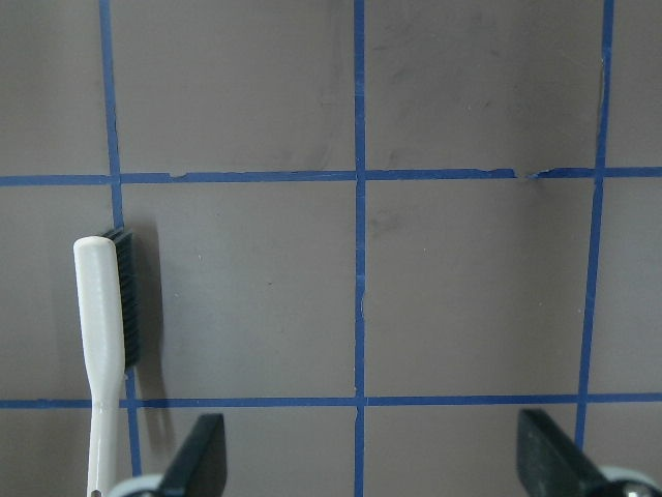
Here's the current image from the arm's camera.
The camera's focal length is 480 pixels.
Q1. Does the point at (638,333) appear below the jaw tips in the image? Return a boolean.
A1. false

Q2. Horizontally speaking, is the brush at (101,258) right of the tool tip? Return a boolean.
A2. false

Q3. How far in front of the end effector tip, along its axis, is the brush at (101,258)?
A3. 27.5 centimeters

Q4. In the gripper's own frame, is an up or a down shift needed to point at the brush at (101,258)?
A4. up

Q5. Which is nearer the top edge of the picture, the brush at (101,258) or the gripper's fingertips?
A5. the brush at (101,258)

